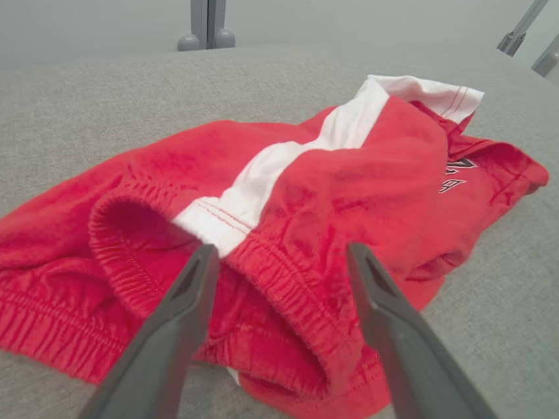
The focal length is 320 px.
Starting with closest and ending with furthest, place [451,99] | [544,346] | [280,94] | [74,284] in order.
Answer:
[74,284] → [544,346] → [451,99] → [280,94]

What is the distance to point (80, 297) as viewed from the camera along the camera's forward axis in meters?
0.117

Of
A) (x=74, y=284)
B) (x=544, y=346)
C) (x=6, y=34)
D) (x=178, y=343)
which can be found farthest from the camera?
(x=6, y=34)

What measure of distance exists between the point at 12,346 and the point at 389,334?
0.368 feet

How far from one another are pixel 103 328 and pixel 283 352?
6.6cm

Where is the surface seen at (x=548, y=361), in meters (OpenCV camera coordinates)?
(0.159, 0.090, 0.175)

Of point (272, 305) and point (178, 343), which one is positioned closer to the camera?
point (178, 343)

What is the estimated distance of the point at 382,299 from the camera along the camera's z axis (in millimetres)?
79

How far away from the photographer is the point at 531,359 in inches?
6.80

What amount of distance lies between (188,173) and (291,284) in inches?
2.60

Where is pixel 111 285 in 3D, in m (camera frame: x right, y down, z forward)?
(-0.060, 0.027, 0.117)

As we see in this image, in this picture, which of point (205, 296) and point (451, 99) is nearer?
point (205, 296)

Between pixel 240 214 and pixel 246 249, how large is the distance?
0.049ft

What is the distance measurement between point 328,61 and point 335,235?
0.932 ft

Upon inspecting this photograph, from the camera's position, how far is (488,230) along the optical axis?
0.728 ft

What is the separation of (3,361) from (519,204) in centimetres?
33.5

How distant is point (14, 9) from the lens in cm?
44.4

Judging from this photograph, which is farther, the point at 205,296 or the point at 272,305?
the point at 272,305

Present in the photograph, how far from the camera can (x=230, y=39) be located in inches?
25.01

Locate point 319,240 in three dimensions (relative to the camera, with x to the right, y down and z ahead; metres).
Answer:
(0.015, 0.012, 0.120)

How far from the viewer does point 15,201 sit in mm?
174

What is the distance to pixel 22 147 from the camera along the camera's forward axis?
0.200 m

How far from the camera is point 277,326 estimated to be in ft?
0.386
